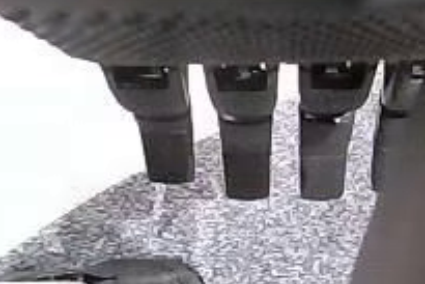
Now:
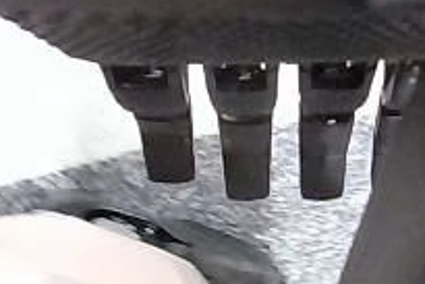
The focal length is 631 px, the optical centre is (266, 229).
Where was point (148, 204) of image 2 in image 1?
[74, 259]
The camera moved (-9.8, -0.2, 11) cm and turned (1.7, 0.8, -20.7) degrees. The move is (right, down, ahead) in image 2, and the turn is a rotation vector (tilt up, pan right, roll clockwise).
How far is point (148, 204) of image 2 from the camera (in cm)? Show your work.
Same point in image 1: (74, 259)
Lens distortion: small
With the camera's turn undone = (74, 259) rotated by (-1.7, -0.8, 20.7) degrees = (63, 206)
Shift in x = 63 − 148 = -85 px
Pixels from centre = 63 − 266 = -203 px
Depth = (focal length × move right − pixels from centre × move ahead) / shift = (631 × (-9.8) − (-203) × 11) / (-85) = (-6183.8 − (-2233)) / (-85) = -3950.8 / (-85) = 46.5 cm
